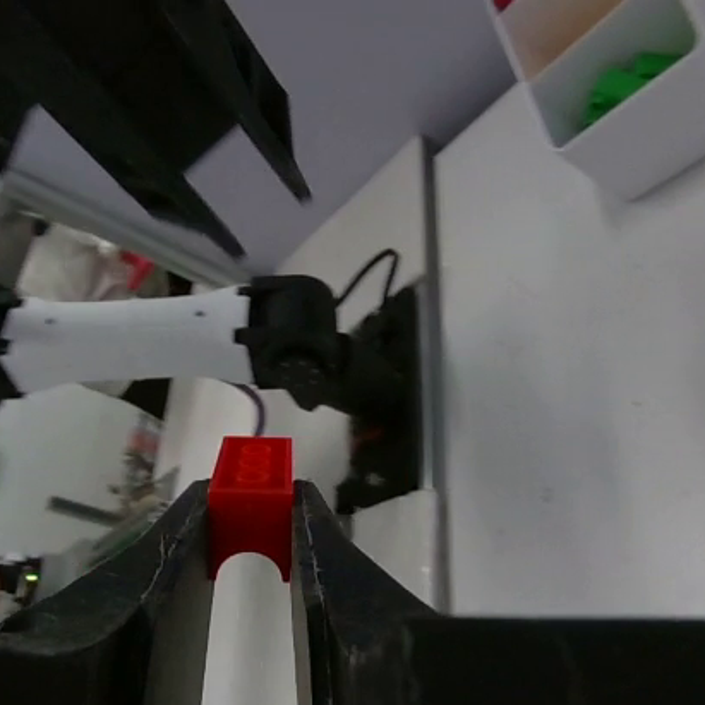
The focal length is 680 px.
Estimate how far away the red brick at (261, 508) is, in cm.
12.4
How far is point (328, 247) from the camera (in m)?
0.794
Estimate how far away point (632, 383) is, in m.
0.392
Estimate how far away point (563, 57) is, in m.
0.404
